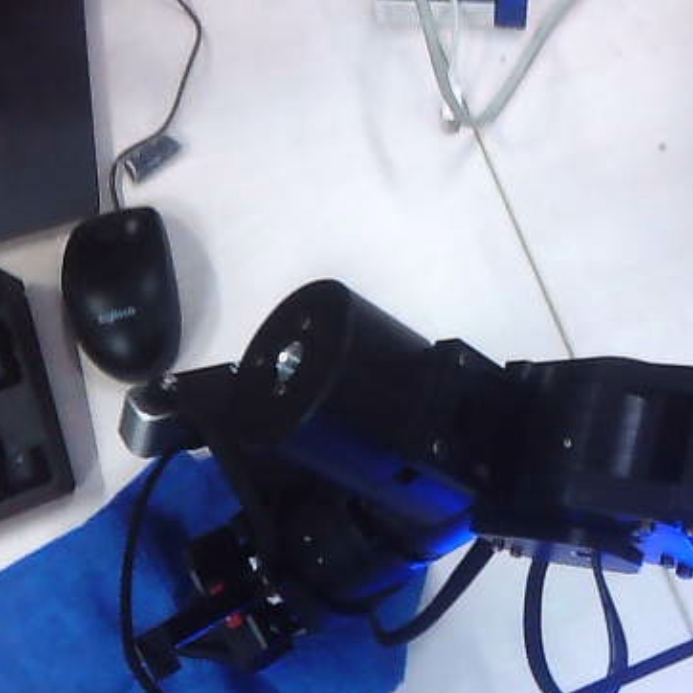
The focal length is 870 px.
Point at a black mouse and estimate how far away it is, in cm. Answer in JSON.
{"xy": [117, 272], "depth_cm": 48.4}
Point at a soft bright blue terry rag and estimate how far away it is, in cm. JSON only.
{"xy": [41, 672], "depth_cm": 42.1}
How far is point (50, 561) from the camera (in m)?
0.432
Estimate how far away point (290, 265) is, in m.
0.512
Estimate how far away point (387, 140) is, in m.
0.536
